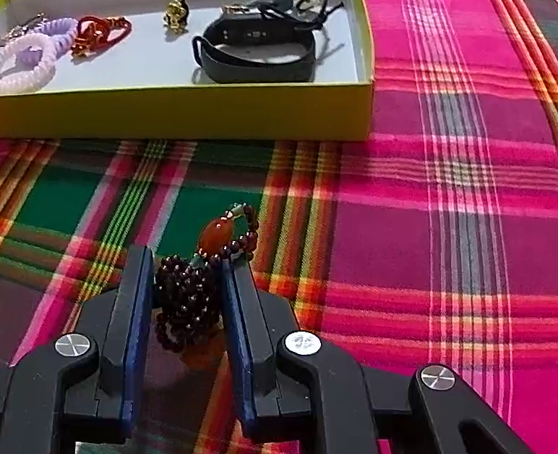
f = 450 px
the camera and the point at (351, 100) less than 0.1 metres apart? Answer yes or no.
No.

I'd like the distance from the camera to the point at (183, 209). Give it in m.
0.185 metres.

Of the point at (215, 200) and the point at (454, 302), which one is farther from the camera?
The point at (215, 200).

Which is at less depth: the point at (443, 305) or the point at (178, 121)?
The point at (443, 305).

Give the depth of the point at (95, 167) relative to the camera. Give it in m.
0.201 metres.

Give an estimate of the distance between the point at (215, 200) and the point at (443, 305). Give it in m.
0.102 metres.

Estimate the distance that separates the point at (351, 100) and the point at (454, 302). Give it in m.
0.090 metres.

